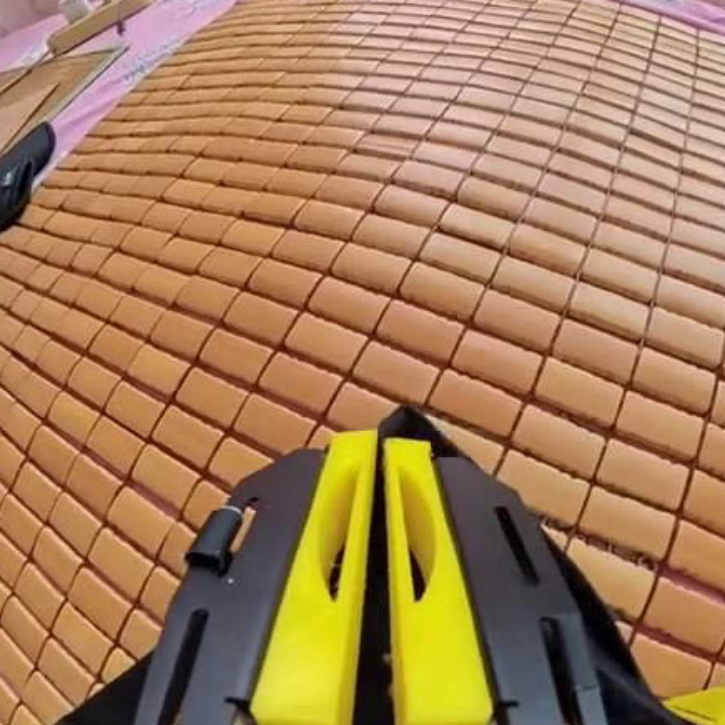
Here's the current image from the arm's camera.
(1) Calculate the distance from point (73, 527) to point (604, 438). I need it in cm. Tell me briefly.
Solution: distance from point (73, 527) to point (604, 438) is roughly 26.0cm
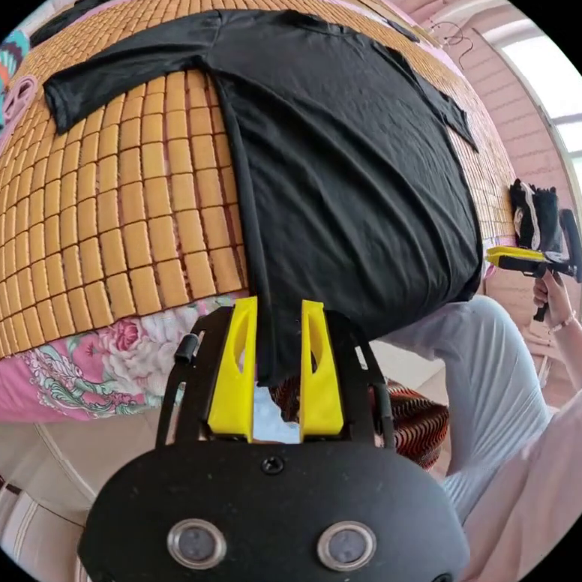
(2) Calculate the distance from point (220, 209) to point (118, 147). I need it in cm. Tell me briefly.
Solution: distance from point (220, 209) to point (118, 147) is roughly 13.0cm
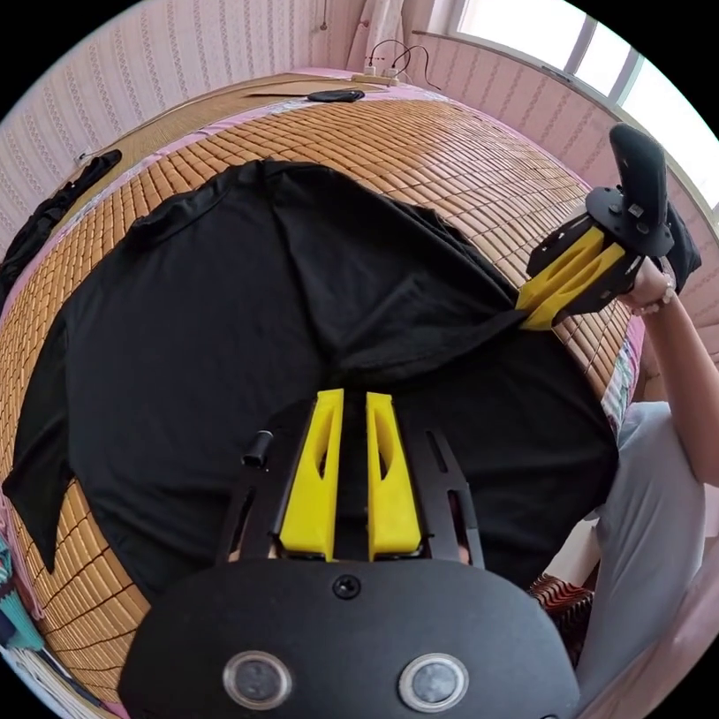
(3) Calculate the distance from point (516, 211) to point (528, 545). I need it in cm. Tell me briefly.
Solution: distance from point (516, 211) to point (528, 545) is roughly 42.7cm
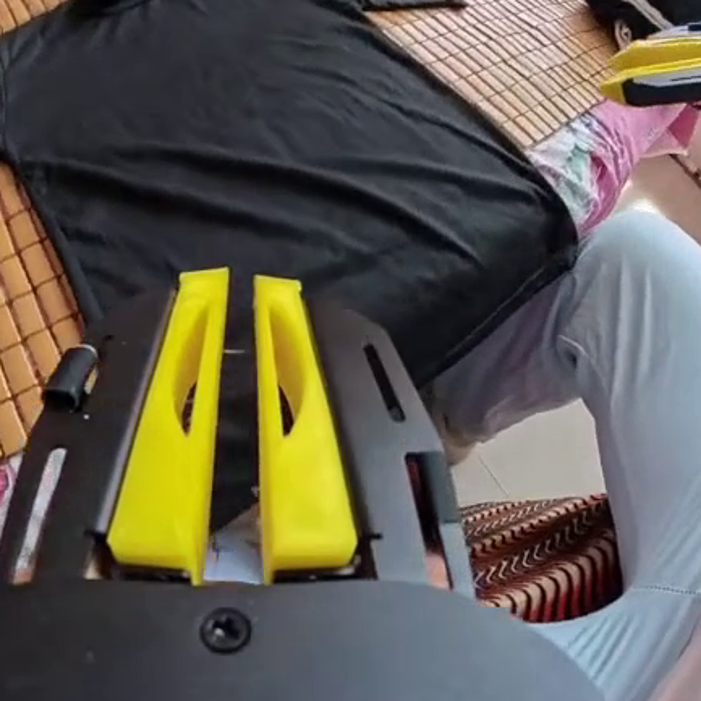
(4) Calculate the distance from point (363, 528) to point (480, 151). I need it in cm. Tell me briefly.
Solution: distance from point (363, 528) to point (480, 151) is roughly 46.0cm
